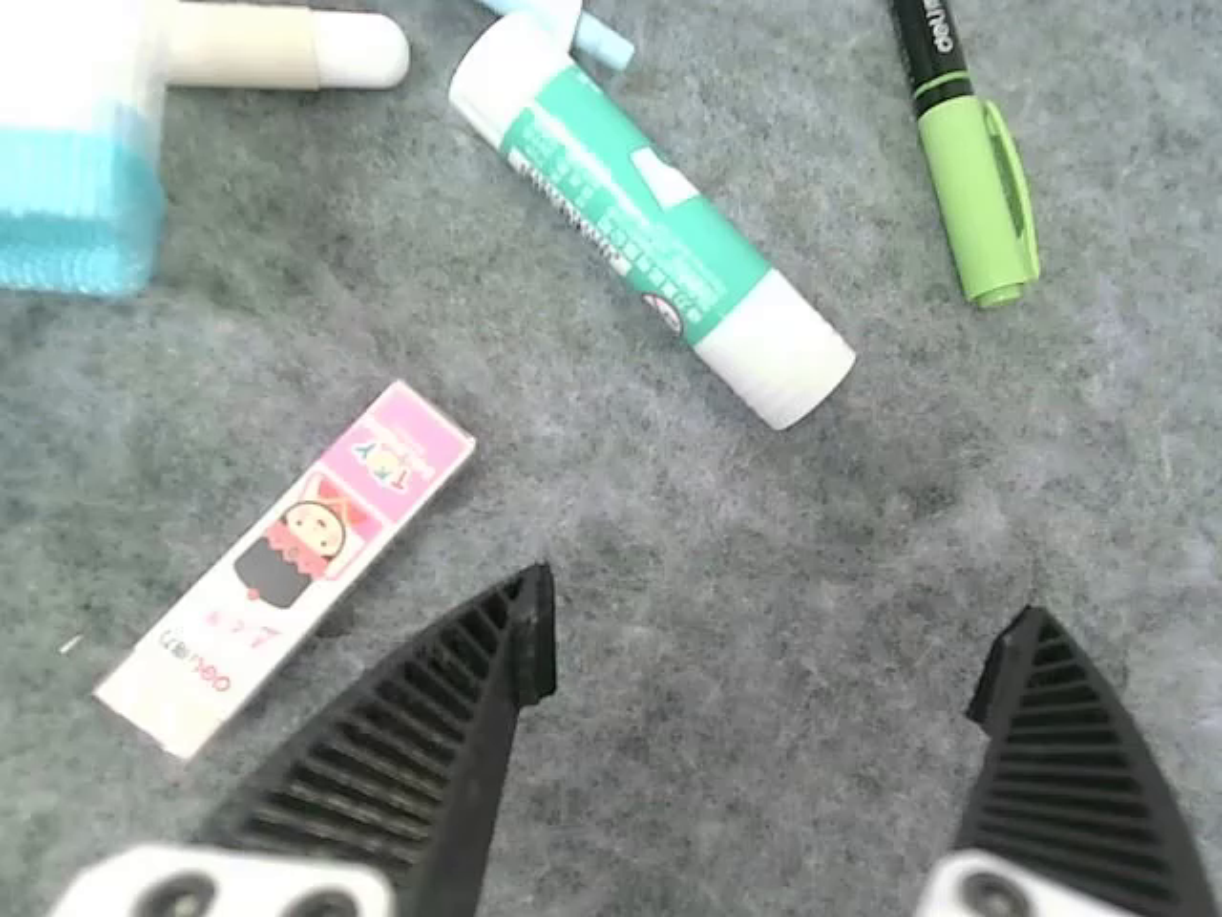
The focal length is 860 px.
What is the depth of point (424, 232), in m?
0.15
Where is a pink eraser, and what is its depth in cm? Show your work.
Pixel: (239, 621)
Edges: (248, 532), (330, 609)
Span in pixels = √((330 - 248)² + (609 - 532)²) = 112 px
Actual span ≈ 1.6 cm
Distance = focal length · actual span / span in pixels = 860 · 1.6 / 112 = 12.3 cm
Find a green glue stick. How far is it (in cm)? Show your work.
Pixel: (520, 86)
Edges: (476, 42), (820, 402)
Span in pixels = √((820 - 476)² + (402 - 42)²) = 498 px
Actual span ≈ 8.1 cm
Distance = focal length · actual span / span in pixels = 860 · 8.1 / 498 = 14.0 cm
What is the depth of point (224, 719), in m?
0.12
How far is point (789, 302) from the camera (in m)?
0.15
